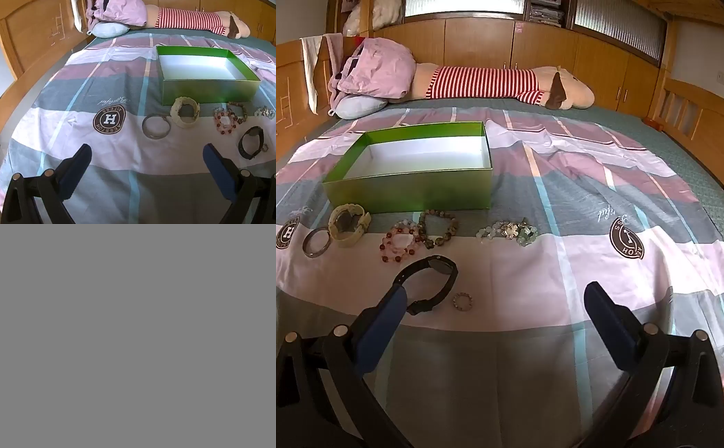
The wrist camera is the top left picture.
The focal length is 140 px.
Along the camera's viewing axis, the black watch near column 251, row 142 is 21.0 cm out.
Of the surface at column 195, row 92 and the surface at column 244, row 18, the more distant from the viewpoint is the surface at column 244, row 18.
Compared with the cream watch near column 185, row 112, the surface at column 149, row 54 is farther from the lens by 22.0 cm.
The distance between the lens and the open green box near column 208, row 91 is 27.2 cm.
